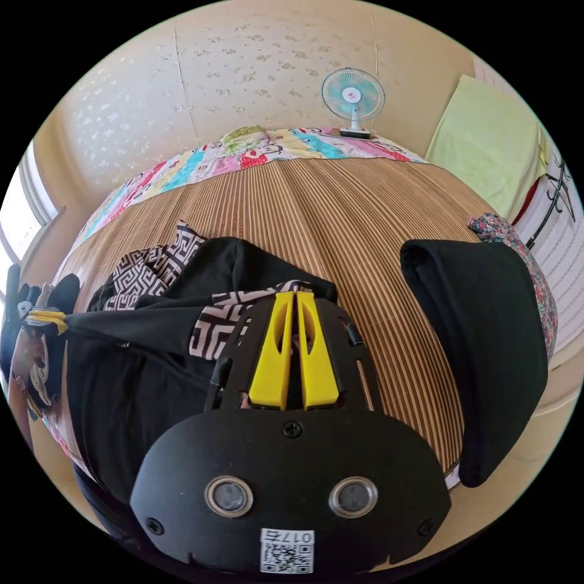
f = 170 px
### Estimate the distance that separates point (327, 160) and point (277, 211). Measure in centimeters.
34.3 cm.

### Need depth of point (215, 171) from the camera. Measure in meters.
0.467 m.

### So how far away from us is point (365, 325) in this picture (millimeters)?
181 mm.

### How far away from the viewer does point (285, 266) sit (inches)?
8.4 in.

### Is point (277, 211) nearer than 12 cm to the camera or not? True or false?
False.

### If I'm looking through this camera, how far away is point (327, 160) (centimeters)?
43.4 cm.

